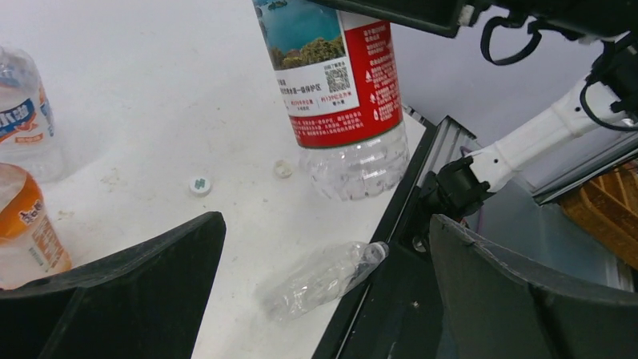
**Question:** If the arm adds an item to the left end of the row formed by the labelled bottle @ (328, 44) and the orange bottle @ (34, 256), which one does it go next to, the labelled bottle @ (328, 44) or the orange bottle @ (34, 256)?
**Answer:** The orange bottle.

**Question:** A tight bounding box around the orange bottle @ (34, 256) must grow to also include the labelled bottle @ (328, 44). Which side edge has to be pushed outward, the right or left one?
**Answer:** Right.

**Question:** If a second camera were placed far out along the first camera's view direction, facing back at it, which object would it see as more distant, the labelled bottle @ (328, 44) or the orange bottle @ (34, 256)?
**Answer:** The labelled bottle.

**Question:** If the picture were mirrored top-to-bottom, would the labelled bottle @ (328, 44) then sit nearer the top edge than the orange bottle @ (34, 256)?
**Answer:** No.

